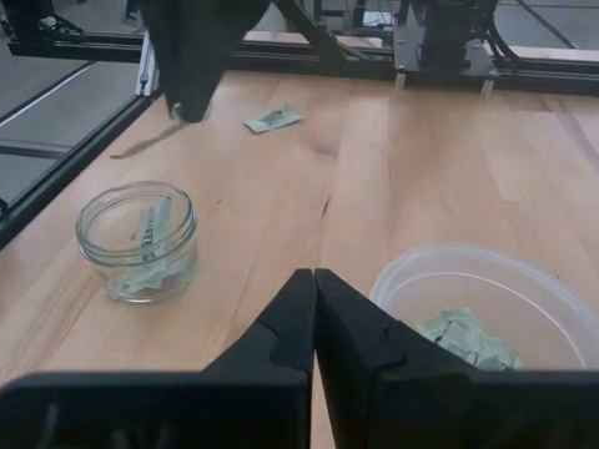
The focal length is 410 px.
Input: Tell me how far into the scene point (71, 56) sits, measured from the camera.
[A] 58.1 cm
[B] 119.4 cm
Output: A
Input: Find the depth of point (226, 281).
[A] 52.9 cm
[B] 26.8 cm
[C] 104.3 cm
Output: B
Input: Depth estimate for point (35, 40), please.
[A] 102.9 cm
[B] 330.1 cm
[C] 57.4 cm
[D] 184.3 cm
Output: C
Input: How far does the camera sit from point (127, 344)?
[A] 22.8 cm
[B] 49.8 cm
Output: A
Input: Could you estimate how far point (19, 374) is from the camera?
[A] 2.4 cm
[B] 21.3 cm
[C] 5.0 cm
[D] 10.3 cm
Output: B
